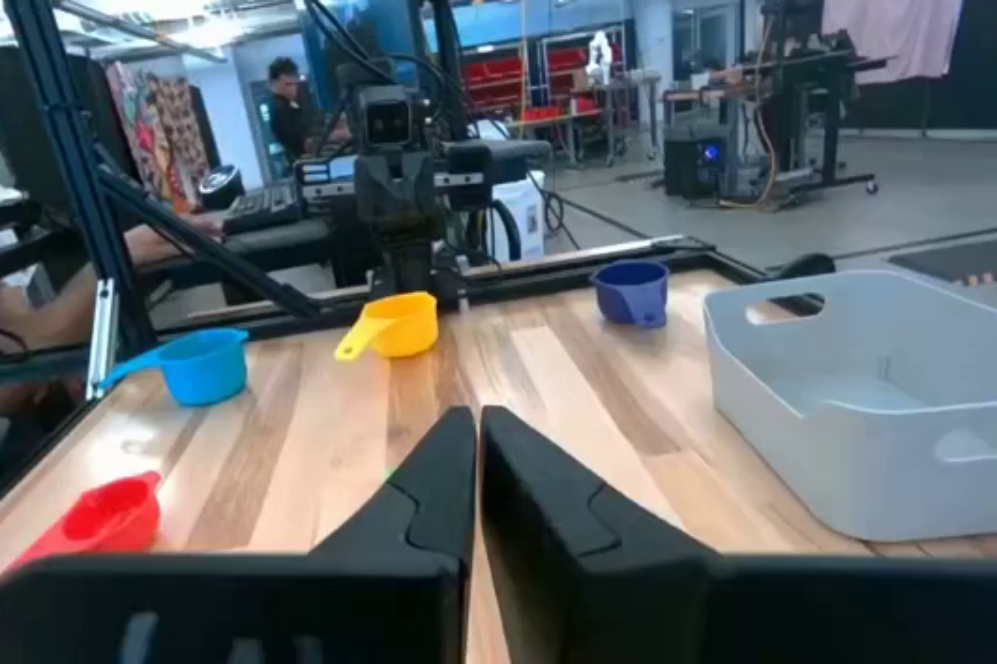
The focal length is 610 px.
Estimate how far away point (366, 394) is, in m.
0.571
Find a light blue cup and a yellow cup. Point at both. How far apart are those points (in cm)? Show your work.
Light blue cup: at (201, 361), depth ≈ 58.9 cm
Yellow cup: at (398, 323), depth ≈ 62.3 cm
Difference across the image ≈ 19.3 cm
Depth difference = 62.3 - 58.9 = 3.4 cm
Total distance = √(difference across the image² + depth difference²) = √(19.3² + 3.4²) = 19.6 cm
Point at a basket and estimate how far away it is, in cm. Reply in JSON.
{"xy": [864, 389], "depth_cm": 44.0}
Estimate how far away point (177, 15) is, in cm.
391.8
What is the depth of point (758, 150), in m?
4.593
